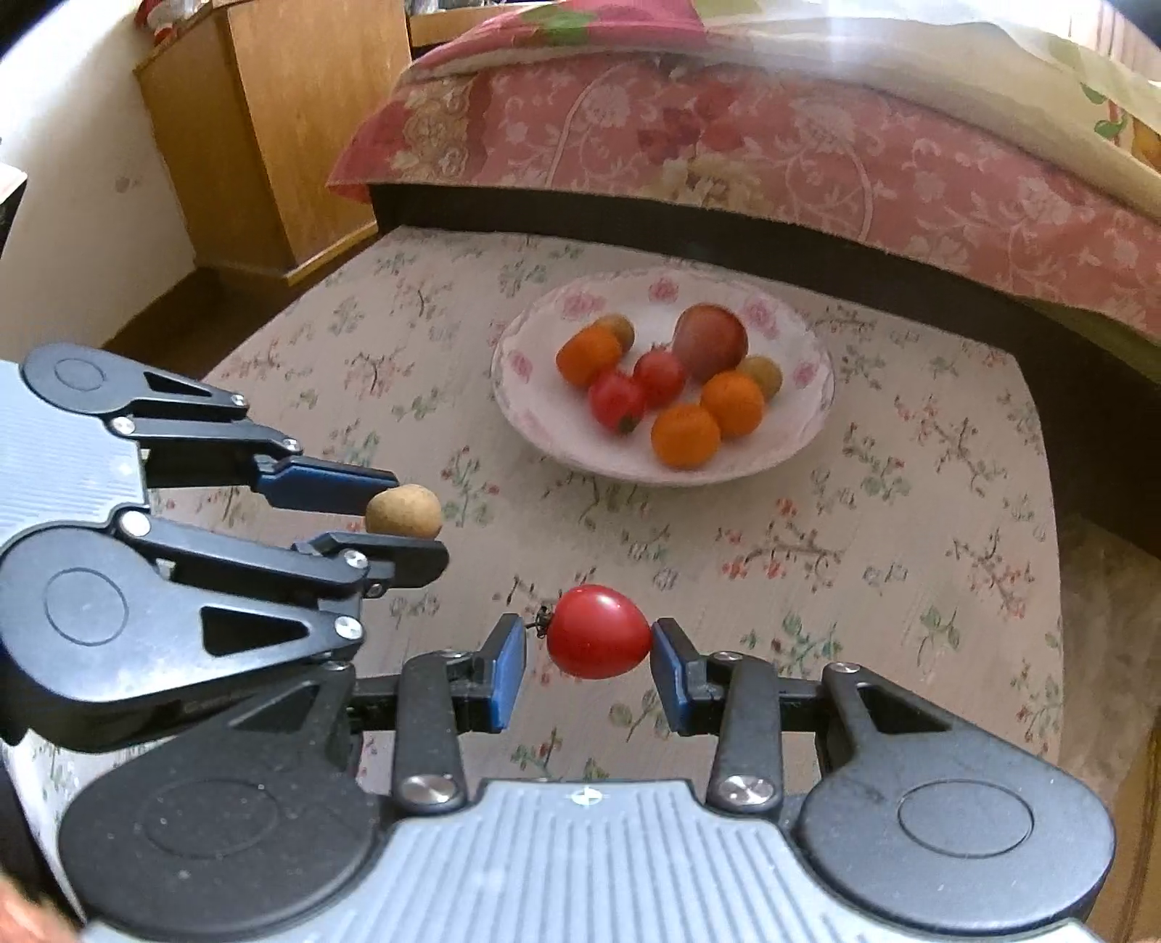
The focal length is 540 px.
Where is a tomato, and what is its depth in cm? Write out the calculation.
Pixel: (599, 631)
Edge pixels: (552, 661), (636, 606)
Size in pixels = sqrt((636 - 552)^2 + (661 - 606)^2) = 100 px
Real size ≈ 2.7 cm
Depth = focal length * real size / size in pixels = 540 * 2.7 / 100 = 14.6 cm
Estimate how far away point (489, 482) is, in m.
0.273
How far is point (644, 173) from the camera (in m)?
0.349
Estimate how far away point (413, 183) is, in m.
0.437
